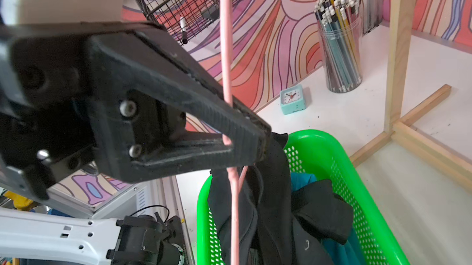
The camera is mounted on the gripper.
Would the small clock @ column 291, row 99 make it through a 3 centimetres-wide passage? No
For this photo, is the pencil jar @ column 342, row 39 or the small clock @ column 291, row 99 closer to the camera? The pencil jar sits closer.
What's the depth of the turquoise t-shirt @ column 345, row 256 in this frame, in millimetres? 296 millimetres from the camera.
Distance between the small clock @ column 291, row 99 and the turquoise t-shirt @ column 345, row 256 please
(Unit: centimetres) That's roughly 37.6 centimetres.
